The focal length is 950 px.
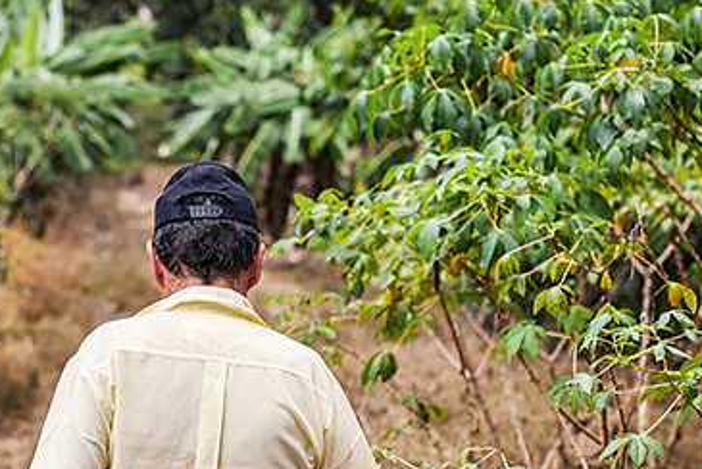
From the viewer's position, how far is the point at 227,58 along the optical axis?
13.7 metres

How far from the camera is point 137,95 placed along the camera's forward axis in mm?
11946

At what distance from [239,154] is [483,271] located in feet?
39.2

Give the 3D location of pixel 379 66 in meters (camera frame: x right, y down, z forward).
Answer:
(0.07, -0.46, 2.67)

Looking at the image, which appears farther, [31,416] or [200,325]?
[31,416]

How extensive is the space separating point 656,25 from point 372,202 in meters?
0.81

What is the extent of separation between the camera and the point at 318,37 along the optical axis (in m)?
12.1

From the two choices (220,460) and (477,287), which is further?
(477,287)

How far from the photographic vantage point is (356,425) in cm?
190

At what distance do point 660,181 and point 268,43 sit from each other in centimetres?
1086

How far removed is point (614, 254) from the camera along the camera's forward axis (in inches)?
93.6

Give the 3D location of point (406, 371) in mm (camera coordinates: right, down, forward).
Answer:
(364, 956, 6744)

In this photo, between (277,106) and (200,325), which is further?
(277,106)

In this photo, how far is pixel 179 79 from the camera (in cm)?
1754

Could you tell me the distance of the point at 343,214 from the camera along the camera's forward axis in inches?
106

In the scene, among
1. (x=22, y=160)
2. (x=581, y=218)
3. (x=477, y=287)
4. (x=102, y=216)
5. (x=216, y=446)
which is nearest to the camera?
(x=216, y=446)

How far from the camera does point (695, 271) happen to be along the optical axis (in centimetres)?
374

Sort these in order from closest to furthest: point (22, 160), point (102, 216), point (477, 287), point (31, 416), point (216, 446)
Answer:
1. point (216, 446)
2. point (477, 287)
3. point (31, 416)
4. point (22, 160)
5. point (102, 216)

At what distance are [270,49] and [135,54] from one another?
1.93 meters

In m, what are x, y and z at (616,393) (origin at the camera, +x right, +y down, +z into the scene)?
(0.54, 0.33, 2.10)

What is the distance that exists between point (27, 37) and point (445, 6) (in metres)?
7.66

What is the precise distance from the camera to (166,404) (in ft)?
5.60

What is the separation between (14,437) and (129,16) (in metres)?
13.5
